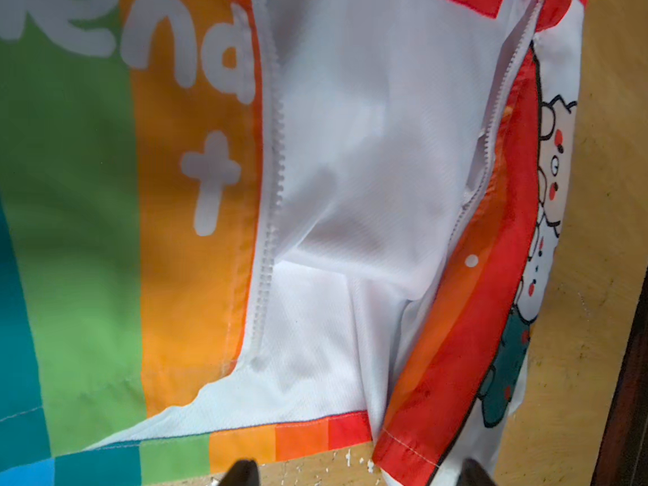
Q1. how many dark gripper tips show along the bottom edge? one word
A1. Two

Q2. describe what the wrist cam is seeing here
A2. A brightly coloured fabric item with a white lining lies unzipped on a tan, wood-like surface. One side has teal, green and orange stripes with pale lettering, and the other has a red and orange strip next to cartoon animals on white. Two dark tips, probably the gripper's, poke in at the bottom edge.

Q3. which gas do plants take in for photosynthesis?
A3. Carbon dioxide

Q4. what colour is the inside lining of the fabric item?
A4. White

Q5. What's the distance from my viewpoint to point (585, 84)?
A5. about 373 mm

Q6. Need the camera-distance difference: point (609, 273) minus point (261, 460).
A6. about 240 mm

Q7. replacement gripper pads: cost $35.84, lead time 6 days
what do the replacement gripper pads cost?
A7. The replacement gripper pads cost $35.84.

